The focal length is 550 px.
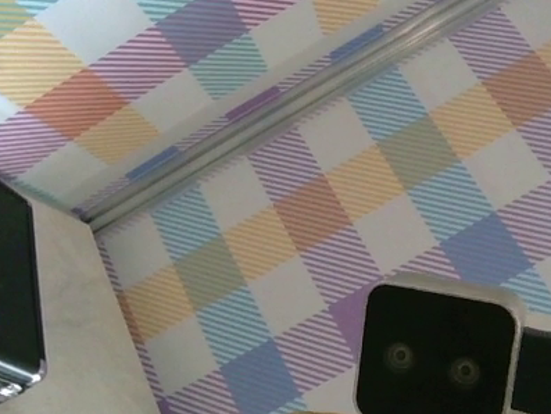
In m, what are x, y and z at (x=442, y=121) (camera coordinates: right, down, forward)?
(0.242, -0.124, 0.784)

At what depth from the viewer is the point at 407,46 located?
2.681 feet

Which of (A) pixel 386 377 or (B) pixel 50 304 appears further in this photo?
(B) pixel 50 304

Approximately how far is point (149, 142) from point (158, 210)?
4.75 inches

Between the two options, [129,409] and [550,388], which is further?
[129,409]

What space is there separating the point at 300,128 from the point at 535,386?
72.4 centimetres

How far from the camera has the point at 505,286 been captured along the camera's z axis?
2.269 ft

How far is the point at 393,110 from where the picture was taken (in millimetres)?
810

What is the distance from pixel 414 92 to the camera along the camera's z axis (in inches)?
31.87

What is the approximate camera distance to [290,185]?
819 mm

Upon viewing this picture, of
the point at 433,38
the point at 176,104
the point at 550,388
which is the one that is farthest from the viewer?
the point at 433,38

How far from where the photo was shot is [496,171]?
2.428ft

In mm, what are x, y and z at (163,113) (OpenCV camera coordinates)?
(-150, -125, 752)

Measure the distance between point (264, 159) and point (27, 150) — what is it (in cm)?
32.6

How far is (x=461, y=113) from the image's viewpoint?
780 millimetres

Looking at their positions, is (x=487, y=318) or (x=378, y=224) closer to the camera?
(x=487, y=318)

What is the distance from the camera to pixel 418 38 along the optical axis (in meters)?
0.81

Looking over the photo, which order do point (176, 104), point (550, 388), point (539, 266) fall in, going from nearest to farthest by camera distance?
point (550, 388), point (539, 266), point (176, 104)

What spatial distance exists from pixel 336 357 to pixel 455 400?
60.2 cm

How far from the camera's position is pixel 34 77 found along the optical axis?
1.983 feet

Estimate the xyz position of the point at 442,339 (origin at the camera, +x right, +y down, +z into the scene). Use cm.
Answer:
(4.6, 3.6, 14.5)

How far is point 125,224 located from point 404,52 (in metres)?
0.50

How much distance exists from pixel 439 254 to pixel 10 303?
521mm
